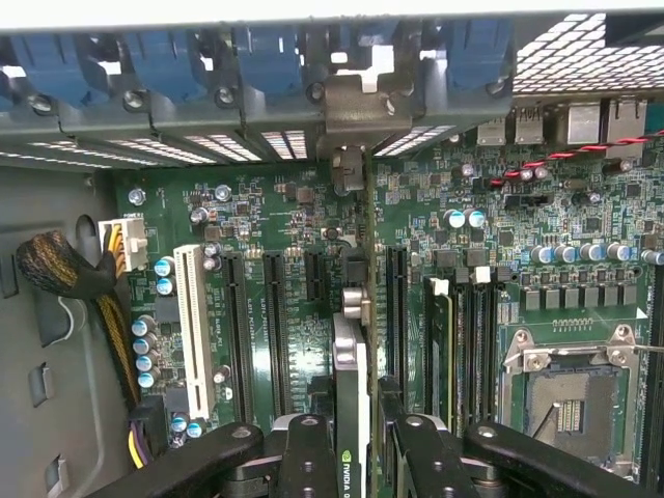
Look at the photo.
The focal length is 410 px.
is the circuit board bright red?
no, the board is green.
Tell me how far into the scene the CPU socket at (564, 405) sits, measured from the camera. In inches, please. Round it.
9
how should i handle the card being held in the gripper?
hold it by its edges, gently
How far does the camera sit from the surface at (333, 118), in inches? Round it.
4
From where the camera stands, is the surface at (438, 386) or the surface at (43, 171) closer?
surface at (43, 171)
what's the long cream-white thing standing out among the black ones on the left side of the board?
an expansion slot
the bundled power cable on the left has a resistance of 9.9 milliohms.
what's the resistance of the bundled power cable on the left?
it's 9.9 milliohms.
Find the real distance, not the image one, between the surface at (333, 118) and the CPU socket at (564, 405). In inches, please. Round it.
8
